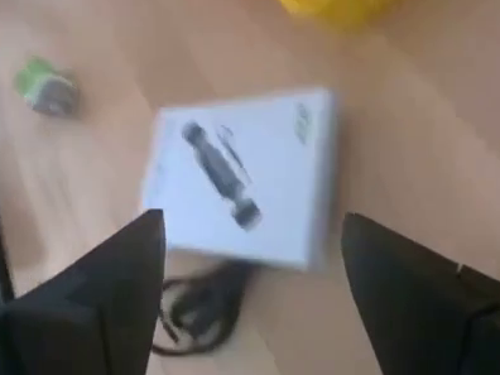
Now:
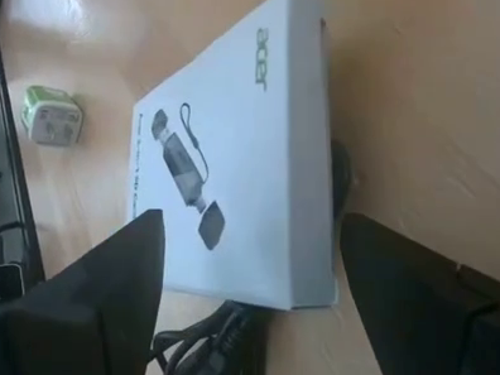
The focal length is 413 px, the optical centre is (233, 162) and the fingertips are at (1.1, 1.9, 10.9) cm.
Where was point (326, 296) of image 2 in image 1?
[323, 266]
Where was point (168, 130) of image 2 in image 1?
[203, 139]
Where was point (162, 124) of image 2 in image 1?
[196, 133]
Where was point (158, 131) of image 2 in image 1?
[192, 137]
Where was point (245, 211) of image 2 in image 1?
[281, 211]
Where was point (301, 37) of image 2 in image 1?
[330, 122]
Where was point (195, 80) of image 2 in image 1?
[239, 114]
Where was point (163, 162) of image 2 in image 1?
[194, 160]
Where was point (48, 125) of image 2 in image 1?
[50, 98]
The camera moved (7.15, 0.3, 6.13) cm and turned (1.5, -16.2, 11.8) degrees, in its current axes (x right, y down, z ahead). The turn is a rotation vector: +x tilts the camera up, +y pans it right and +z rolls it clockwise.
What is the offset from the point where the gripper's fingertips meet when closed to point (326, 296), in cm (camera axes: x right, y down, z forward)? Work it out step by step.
In image 1: (323, 266)
Lens distortion: small
Corrected for the turn = (323, 266) rotated by (-1.5, 16.2, -11.8) degrees = (482, 254)
Shift in x = 482 − 326 = 156 px
Pixels from centre = 482 − 233 = 249 px
Depth = (focal length × move right − pixels from centre × move ahead) / shift = (413 × 7.15 − 249 × 6.13) / 156 = (2952.95 − 1526.37) / 156 = 1426.58 / 156 = 9.1 cm
Right of the camera = (x − centre x) × depth / focal length = (326 − 233) × 9.1 / 413 = 2.0 cm
Down from the camera = (y − centre y) × depth / focal length = (296 − 162) × 9.1 / 413 = 3.0 cm
Offset = (right, down, depth) − fingertips = (2.0, 3.0, 9.1) − (1.1, 1.9, 10.9) = (0.9, 1.1, -1.8) cm
Between the fingers? yes
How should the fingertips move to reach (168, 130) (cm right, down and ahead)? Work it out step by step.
In image 1: (203, 139)
Lens distortion: small
Corrected for the turn = (203, 139) rotated by (-1.5, 16.2, -11.8) degrees = (317, 144)
Shift in x = 317 − 168 = 149 px
Pixels from centre = 317 − 233 = 84 px
Depth = (focal length × move right − pixels from centre × move ahead) / shift = (413 × 7.15 − 84 × 6.13) / 149 = (2952.95 − 514.92) / 149 = 2438.03 / 149 = 16.4 cm
Right of the camera = (x − centre x) × depth / focal length = (168 − 233) × 16.4 / 413 = -2.6 cm
Down from the camera = (y − centre y) × depth / focal length = (130 − 162) × 16.4 / 413 = -1.3 cm
Offset = (right, down, depth) − fingertips = (-2.6, -1.3, 16.4) − (1.1, 1.9, 10.9) = (-3.7, -3.2, 5.5) cm
Between the fingers? no
